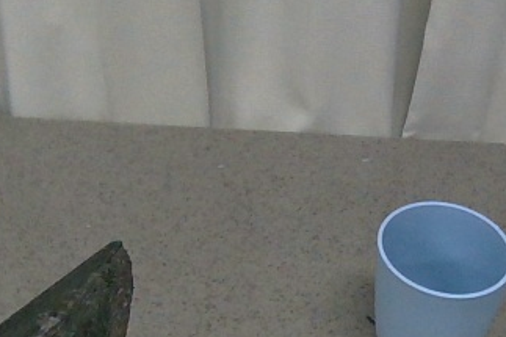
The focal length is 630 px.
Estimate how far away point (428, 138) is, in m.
0.64
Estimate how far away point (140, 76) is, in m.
0.60
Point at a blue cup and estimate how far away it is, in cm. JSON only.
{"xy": [444, 297], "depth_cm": 32.4}
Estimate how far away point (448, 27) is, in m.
0.56
